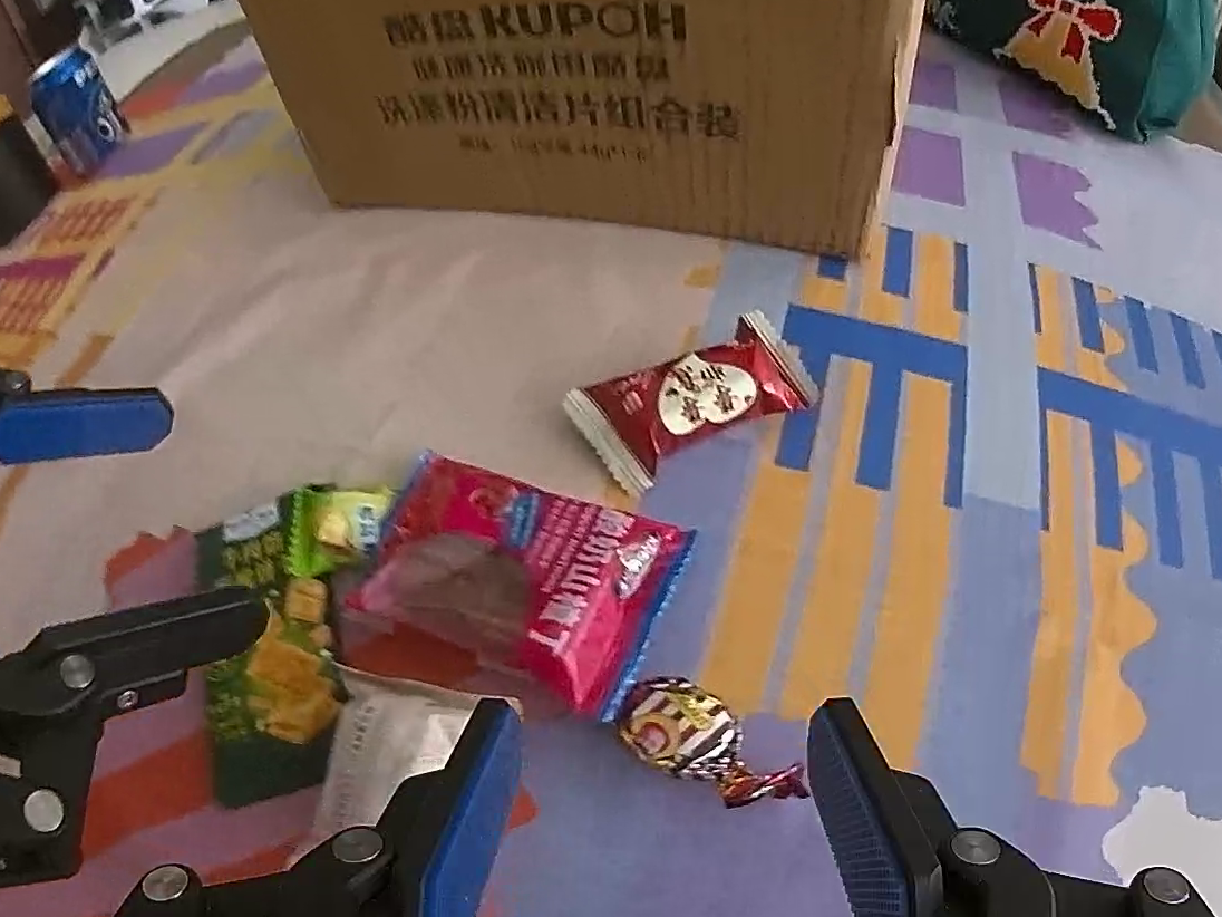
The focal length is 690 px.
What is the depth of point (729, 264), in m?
0.226
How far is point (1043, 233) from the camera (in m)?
0.232
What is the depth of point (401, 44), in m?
0.174
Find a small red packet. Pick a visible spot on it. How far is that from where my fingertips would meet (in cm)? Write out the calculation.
Where the fingertips would meet: pixel (670, 717), depth: about 12.9 cm
Small red packet: pixel (639, 417), depth: about 17.9 cm
Forward = object depth - fingertip depth = 17.9 - 12.9 = 5.0 cm
Right of the fingertips: about -0.8 cm
Down from the fingertips: about -6.5 cm
Distance = sqrt(forward^2 + right^2 + down^2) = sqrt(5.0^2 + (-0.8)^2 + (-6.5)^2) = 8.2 cm
